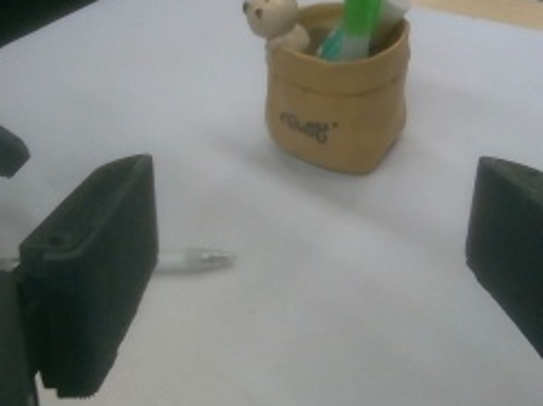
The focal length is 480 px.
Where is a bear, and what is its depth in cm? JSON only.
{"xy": [270, 9], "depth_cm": 24.1}
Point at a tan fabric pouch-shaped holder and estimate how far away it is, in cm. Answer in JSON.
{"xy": [336, 102], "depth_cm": 24.8}
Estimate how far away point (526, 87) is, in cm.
32.2
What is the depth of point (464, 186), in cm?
26.2
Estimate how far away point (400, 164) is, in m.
0.282
